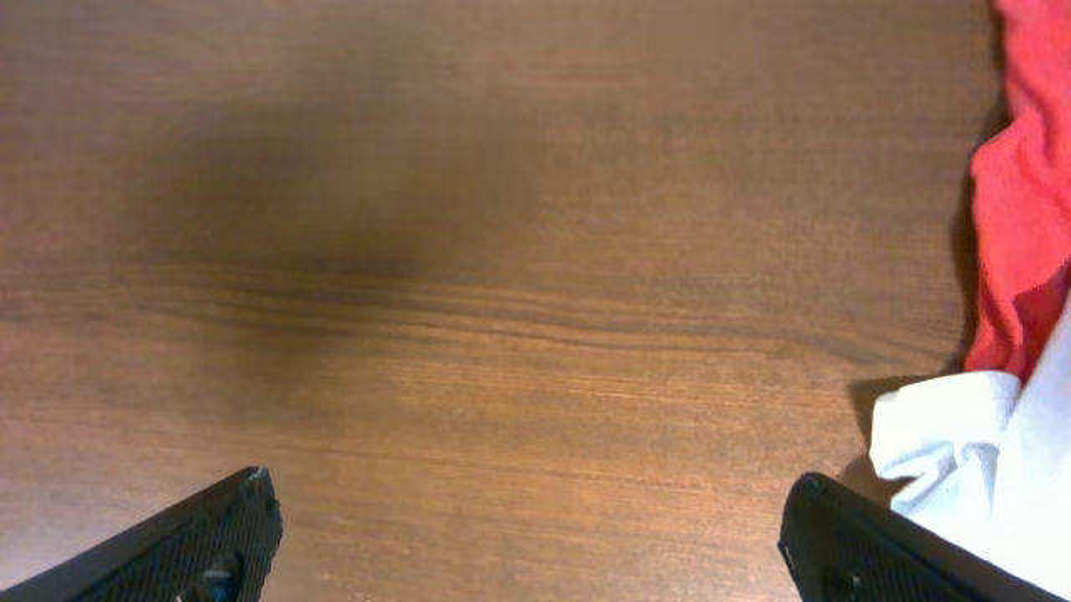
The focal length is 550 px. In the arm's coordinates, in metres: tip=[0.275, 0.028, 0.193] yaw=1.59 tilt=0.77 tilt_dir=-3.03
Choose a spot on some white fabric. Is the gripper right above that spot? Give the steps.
White fabric: at (973, 435)
Going straight down, the gripper lands at: (564, 491)
Offset right in the picture ≈ 0.207 m
Offset up in the picture ≈ 0.028 m
Picture right, in the arm's axes = (cos(yaw), sin(yaw)) = (cos(1.59), sin(1.59)) = (-0.019, 1.000)
Picture up, in the arm's axes = (-sin(yaw), cos(yaw)) = (-1.000, -0.019)
Move = offset right · picture right + offset up · picture up = 0.207 · (-0.019, 1.000) + 0.028 · (-1.000, -0.019) = (-0.032, 0.206) m
New position = tip + move = (0.275, 0.028) + (-0.032, 0.206) = (0.243, 0.234) m
Length of the move = √((-0.032)² + 0.206²) = 0.208 m
Lined up (within 0.02 m)? 0.208 ≥ 0.02, so no
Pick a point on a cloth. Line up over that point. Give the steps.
Cloth: at (1021, 166)
Going straight down, the gripper lands at: (564, 491)
Offset right in the picture ≈ 0.269 m
Offset up in the picture ≈ 0.180 m
Picture right, in the arm's axes = (cos(yaw), sin(yaw)) = (cos(1.59), sin(1.59)) = (-0.019, 1.000)
Picture up, in the arm's axes = (-sin(yaw), cos(yaw)) = (-1.000, -0.019)
Move = offset right · picture right + offset up · picture up = 0.269 · (-0.019, 1.000) + 0.180 · (-1.000, -0.019) = (-0.185, 0.266) m
New position = tip + move = (0.275, 0.028) + (-0.185, 0.266) = (0.090, 0.294) m
Length of the move = √((-0.185)² + 0.266²) = 0.324 m
Lined up already (within 0.02 m)? 0.324 ≥ 0.02, so no
